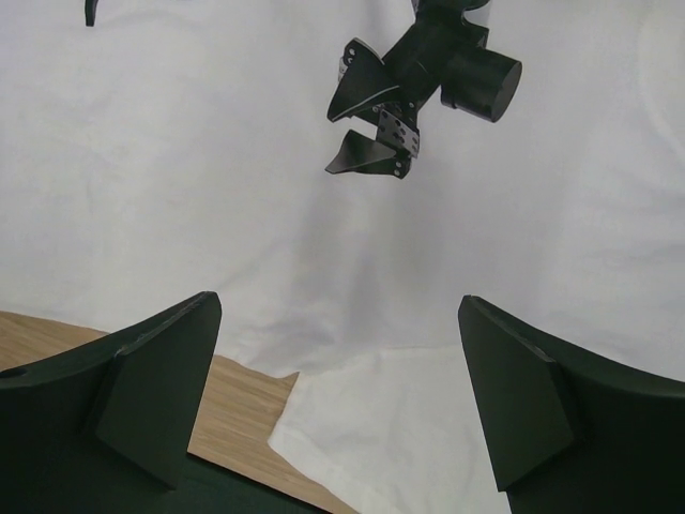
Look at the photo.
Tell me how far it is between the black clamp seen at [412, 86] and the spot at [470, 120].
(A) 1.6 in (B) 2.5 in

(A)

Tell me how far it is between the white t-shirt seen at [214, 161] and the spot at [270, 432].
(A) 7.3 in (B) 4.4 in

(A)

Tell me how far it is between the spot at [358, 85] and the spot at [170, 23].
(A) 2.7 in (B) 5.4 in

(B)

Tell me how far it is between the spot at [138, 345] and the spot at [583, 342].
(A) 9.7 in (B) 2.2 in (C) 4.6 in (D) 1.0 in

(A)

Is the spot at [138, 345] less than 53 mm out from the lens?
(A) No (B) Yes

(A)

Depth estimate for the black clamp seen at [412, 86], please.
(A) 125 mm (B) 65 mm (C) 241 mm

(C)

